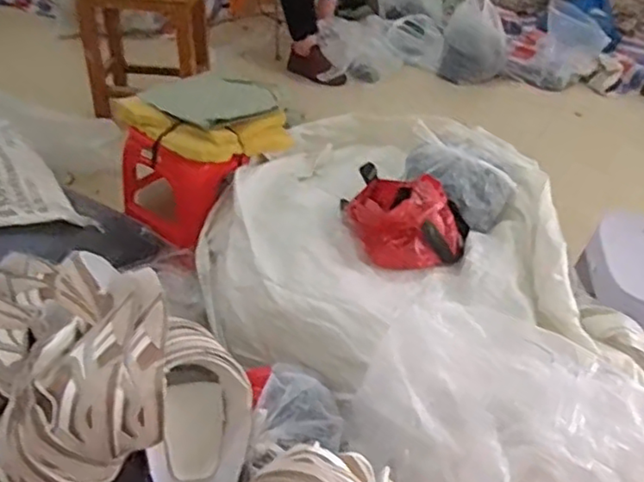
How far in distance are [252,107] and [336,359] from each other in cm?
62.7

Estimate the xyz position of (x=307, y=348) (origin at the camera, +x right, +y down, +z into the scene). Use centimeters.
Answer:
(-2.5, 18.6, 110.6)

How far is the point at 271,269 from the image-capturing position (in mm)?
1187

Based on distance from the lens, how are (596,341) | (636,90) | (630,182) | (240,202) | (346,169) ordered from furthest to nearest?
(636,90)
(630,182)
(346,169)
(240,202)
(596,341)

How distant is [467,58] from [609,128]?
564 millimetres

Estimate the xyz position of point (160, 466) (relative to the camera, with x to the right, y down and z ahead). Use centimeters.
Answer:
(-22.3, 31.2, 88.9)

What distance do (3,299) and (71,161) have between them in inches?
30.23

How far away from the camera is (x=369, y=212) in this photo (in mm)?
1211

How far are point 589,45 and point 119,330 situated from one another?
6.942 feet

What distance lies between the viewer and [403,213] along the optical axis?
115.4 cm

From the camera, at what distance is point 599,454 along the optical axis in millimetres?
814

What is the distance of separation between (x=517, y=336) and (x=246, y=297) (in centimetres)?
50.2

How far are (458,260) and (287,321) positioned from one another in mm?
345

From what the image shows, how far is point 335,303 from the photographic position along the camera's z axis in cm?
112.4

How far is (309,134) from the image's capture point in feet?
5.56

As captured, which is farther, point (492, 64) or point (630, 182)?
point (492, 64)

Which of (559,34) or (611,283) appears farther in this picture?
(559,34)

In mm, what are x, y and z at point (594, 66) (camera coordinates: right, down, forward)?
(1024, -656, 2379)

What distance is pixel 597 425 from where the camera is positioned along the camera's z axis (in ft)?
2.68

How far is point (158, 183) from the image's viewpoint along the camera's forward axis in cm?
162.7

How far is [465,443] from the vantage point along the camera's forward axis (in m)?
0.83

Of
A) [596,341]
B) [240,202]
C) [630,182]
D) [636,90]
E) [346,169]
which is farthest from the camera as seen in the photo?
[636,90]

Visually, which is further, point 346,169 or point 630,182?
point 630,182
